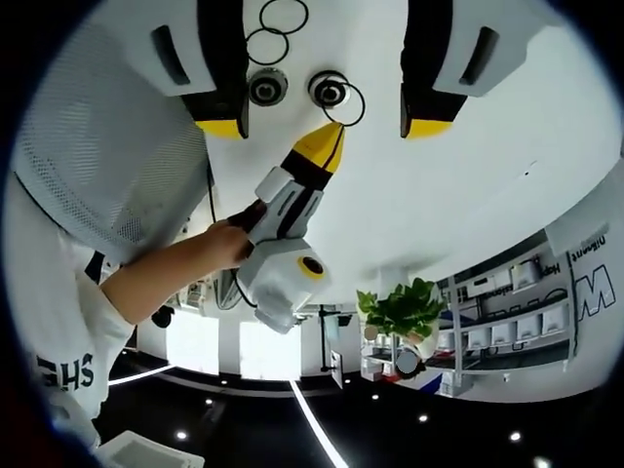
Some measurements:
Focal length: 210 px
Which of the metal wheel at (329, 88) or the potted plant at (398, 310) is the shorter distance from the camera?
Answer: metal wheel
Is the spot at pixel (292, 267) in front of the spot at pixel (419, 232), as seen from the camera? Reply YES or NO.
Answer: YES
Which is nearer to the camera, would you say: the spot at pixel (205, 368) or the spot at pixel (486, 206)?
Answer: spot at pixel (486, 206)
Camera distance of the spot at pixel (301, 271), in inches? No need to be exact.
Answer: 7
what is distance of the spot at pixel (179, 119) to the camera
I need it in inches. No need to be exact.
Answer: 8
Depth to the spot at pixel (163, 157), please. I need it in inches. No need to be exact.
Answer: 8
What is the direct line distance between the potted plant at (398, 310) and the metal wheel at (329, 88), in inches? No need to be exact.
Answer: 29
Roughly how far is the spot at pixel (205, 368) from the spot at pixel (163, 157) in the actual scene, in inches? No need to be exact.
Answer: 253
